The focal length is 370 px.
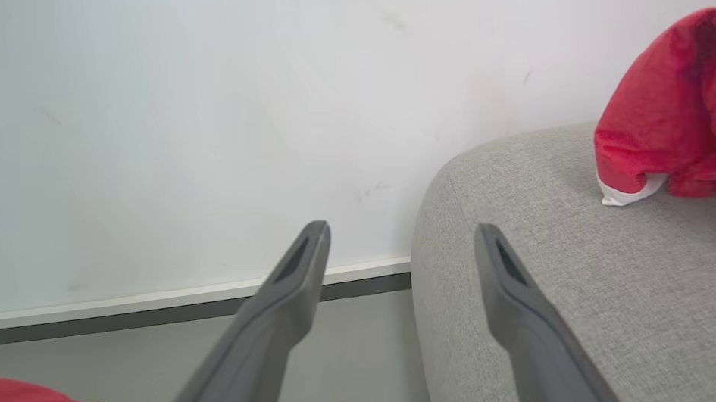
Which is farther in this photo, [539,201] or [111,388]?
[111,388]

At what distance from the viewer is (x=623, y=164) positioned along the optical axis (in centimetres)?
20.6

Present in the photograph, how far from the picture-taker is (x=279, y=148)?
1.667 feet

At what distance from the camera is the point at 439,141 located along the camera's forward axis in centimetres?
50.7

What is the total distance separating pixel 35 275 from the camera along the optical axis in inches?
24.36

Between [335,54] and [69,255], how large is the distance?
0.506 meters

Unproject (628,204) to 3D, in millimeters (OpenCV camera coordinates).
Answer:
(176, 2, 219)

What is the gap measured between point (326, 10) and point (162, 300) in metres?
0.522

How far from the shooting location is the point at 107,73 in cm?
45.2

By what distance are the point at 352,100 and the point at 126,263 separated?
441 mm

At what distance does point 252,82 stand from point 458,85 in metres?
0.253

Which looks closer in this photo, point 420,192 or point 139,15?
point 139,15

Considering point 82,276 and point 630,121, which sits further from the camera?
point 82,276

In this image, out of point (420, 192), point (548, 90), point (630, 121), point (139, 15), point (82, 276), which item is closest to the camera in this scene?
point (630, 121)

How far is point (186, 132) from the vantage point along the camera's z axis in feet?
1.622

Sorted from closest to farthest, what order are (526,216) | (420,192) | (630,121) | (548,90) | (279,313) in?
(279,313)
(630,121)
(526,216)
(548,90)
(420,192)

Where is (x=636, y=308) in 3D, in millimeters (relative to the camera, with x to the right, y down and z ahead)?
(140, 55, 167)

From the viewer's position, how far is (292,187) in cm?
54.2

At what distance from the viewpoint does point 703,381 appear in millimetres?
131

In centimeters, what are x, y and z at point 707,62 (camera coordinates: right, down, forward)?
(17.0, -6.9, 15.6)

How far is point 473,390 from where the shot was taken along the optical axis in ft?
0.670

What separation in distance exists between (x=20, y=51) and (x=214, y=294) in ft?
1.317

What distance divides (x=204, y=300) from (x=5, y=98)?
37.1 cm
